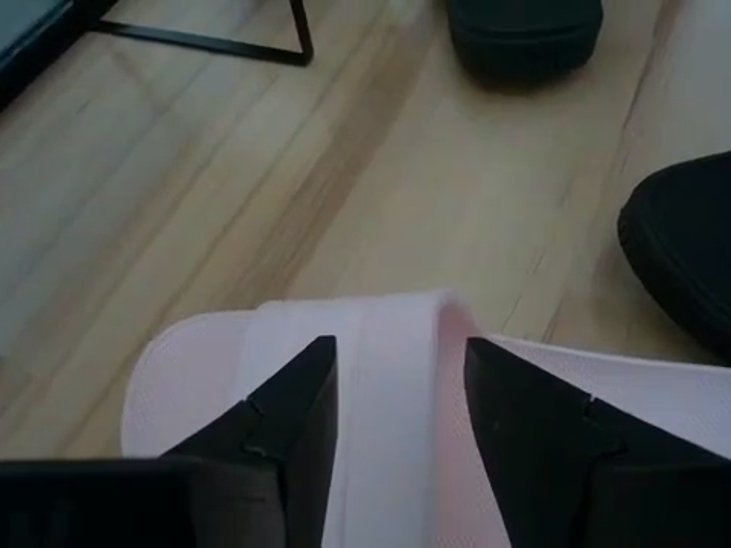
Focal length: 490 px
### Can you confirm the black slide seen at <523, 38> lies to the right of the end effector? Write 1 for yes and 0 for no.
1

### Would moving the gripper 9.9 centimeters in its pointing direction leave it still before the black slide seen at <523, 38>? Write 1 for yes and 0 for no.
1

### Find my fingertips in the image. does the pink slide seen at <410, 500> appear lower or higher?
lower

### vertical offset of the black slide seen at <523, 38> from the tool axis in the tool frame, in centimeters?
8.5 up

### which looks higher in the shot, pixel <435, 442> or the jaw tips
the jaw tips

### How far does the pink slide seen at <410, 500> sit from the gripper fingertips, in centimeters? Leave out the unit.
3.9

